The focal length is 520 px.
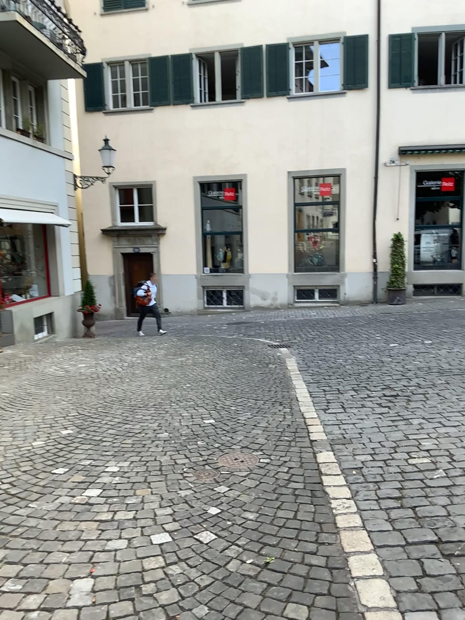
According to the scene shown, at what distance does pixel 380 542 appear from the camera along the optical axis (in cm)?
256

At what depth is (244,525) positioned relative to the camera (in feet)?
9.14

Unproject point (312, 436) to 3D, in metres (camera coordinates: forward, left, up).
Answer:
(4.20, -0.64, -1.04)

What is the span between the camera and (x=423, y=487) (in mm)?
3160

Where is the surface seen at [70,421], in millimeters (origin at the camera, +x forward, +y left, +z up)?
(4742, 1502, -1042)

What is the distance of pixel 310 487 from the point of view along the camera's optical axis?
10.7 ft

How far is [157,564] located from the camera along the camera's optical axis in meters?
2.42

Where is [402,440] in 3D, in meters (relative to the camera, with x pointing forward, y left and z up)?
(3.96, -1.30, -1.02)

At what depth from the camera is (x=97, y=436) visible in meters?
4.32

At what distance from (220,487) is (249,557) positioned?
82cm

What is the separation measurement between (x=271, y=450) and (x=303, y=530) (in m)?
1.19

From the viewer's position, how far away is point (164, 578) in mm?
2307

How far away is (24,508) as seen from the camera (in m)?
3.04

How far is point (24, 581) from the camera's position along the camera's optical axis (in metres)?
2.31
